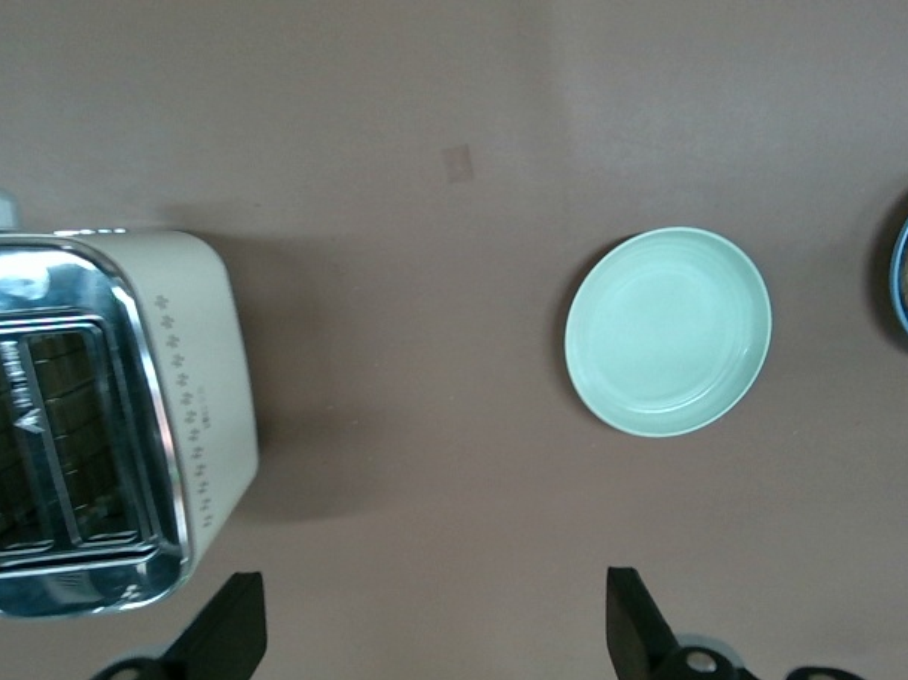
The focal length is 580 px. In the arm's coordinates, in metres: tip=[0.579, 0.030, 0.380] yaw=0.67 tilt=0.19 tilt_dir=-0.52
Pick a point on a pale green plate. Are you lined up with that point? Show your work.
Pale green plate: at (671, 316)
Going straight down, the gripper lands at: (435, 324)
Offset right in the image: about 0.223 m
Offset up in the image: about 0.002 m
Image right, in the arm's axes = (cos(yaw), sin(yaw)) = (cos(0.67), sin(0.67)) = (0.784, 0.621)
Image up, in the arm's axes = (-sin(yaw), cos(yaw)) = (-0.621, 0.784)
Move = offset right * image right + offset up * image up = 0.223 * (0.784, 0.621) + 0.002 * (-0.621, 0.784) = (0.174, 0.140) m
Goal = tip + move = (0.579, 0.030) + (0.174, 0.140) = (0.753, 0.170) m
Length of the move = sqrt(0.174^2 + 0.140^2) = 0.223 m
Lined up (within 0.02 m)? 0.223 >= 0.02, so no
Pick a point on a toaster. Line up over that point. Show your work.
Toaster: at (128, 455)
Going straight down, the gripper lands at: (435, 324)
Offset right in the image: about -0.193 m
Offset up in the image: about -0.041 m
Image right, in the arm's axes = (cos(yaw), sin(yaw)) = (cos(0.67), sin(0.67)) = (0.784, 0.621)
Image up, in the arm's axes = (-sin(yaw), cos(yaw)) = (-0.621, 0.784)
Move = offset right * image right + offset up * image up = -0.193 * (0.784, 0.621) + (-0.041) * (-0.621, 0.784) = (-0.126, -0.152) m
Goal = tip + move = (0.579, 0.030) + (-0.126, -0.152) = (0.453, -0.122) m
Length of the move = sqrt((-0.126)^2 + (-0.152)^2) = 0.197 m
Lined up before the move (within 0.02 m)? 0.197 >= 0.02, so no
